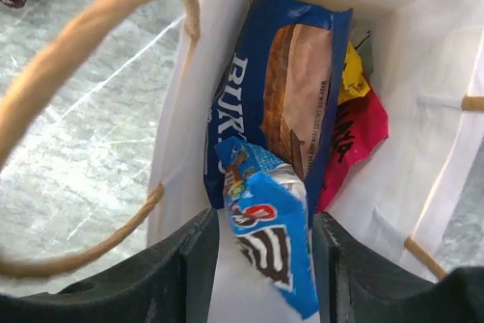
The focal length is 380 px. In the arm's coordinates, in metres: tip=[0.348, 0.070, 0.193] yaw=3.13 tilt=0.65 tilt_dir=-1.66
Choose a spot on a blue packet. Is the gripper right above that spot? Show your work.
Blue packet: at (271, 221)
Where the gripper would land: (271, 201)
Gap right in the image ≈ 0.000 m
Gap up in the image ≈ -0.009 m
Image right, in the arm's axes = (cos(yaw), sin(yaw)) = (cos(3.13), sin(3.13)) = (-1.000, 0.012)
Image up, in the arm's axes = (-sin(yaw), cos(yaw)) = (-0.012, -1.000)
Move = gap right × image right + gap up × image up = 0.000 × (-1.000, 0.012) + (-0.009) × (-0.012, -1.000) = (0.000, 0.009) m
Target = tip + move = (0.348, 0.070) + (0.000, 0.009) = (0.348, 0.079) m
Distance to move = √(0.000² + 0.009²) = 0.009 m
Lined up (within 0.02 m)? 0.009 < 0.02, so yes
